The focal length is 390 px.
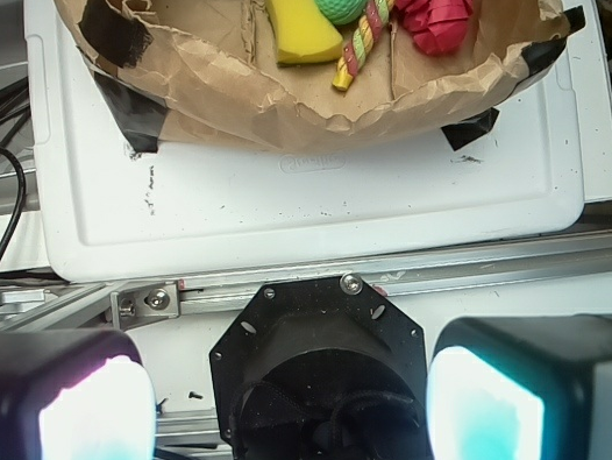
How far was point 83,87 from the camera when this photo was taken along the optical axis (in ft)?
0.904

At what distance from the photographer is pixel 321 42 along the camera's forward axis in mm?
250

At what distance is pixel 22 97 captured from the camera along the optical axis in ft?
0.935

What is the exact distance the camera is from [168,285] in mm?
267

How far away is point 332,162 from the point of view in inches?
10.96

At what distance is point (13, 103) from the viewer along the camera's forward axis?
28.5 cm

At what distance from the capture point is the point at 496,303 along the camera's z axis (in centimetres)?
28.0

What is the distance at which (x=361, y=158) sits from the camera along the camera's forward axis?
27.9cm
